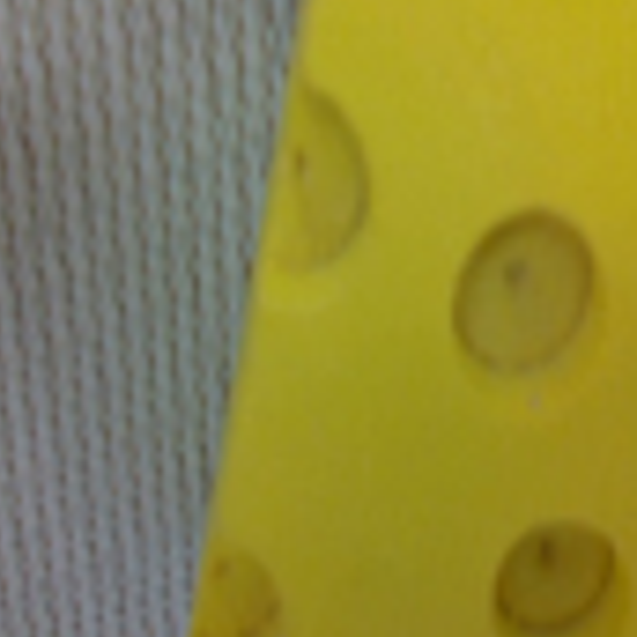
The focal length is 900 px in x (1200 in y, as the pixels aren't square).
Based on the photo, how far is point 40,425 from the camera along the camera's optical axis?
8.4 centimetres

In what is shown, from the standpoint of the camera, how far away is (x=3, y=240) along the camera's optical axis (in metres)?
0.079

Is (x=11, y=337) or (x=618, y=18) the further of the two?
(x=11, y=337)

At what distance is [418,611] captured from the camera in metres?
0.060

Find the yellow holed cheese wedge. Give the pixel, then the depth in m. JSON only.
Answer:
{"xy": [492, 292], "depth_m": 0.055}

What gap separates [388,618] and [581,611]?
0.013m

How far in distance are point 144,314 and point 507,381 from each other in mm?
37

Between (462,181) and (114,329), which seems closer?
(462,181)

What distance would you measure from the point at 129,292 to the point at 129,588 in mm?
24

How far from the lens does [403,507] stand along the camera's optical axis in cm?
5.8

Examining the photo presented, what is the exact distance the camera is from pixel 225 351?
0.267ft

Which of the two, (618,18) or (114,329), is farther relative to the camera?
(114,329)

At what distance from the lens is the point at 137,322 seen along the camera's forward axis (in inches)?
3.18

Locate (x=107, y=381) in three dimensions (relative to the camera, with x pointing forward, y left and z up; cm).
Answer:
(8.3, 1.9, -0.4)

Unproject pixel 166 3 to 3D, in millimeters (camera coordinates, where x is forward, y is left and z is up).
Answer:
(72, 12, 19)

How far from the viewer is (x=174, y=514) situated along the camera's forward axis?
87mm

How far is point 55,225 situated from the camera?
0.256 ft

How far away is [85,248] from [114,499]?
19 mm
